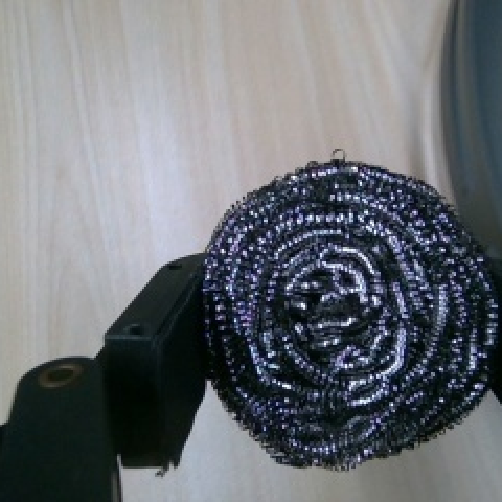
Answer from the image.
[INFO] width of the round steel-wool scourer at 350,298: 0.05 m
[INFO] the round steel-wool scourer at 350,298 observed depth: 0.07 m
